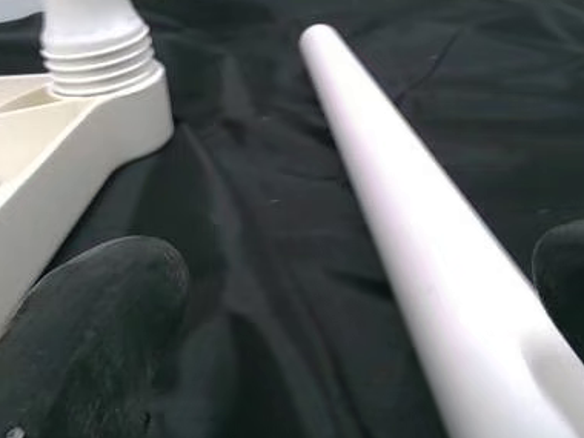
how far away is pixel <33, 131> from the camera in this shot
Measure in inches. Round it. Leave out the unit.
11
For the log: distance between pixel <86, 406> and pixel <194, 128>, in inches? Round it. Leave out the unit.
11
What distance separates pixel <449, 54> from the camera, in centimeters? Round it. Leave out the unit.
39
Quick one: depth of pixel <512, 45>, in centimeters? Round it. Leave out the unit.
40
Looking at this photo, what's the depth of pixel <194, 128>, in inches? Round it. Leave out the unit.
13
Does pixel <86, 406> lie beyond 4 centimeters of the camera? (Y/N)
Y.
